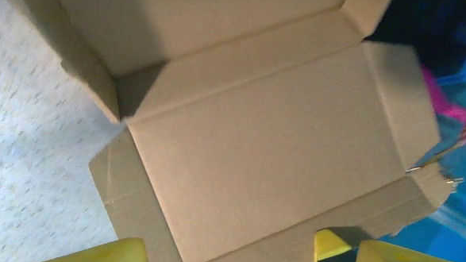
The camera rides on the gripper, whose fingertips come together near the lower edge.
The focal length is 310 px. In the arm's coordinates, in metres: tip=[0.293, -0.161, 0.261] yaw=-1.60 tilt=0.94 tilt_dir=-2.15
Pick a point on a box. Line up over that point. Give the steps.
Box: pixel (277, 129)
Where the gripper would land: left of the picture
Error right in the picture ≈ 0.153 m
Error up in the picture ≈ -0.152 m
Picture right, in the arm's axes = (cos(yaw), sin(yaw)) = (cos(-1.60), sin(-1.60)) = (-0.029, -1.000)
Picture up, in the arm's axes = (-sin(yaw), cos(yaw)) = (1.000, -0.029)
Move = error right · picture right + error up · picture up = 0.153 · (-0.029, -1.000) + (-0.152) · (1.000, -0.029) = (-0.156, -0.149) m
Goal = tip + move = (0.293, -0.161) + (-0.156, -0.149) = (0.137, -0.310) m
Length of the move = √((-0.156)² + (-0.149)²) = 0.216 m
Already lined up (within 0.02 m)? 0.216 ≥ 0.02, so no
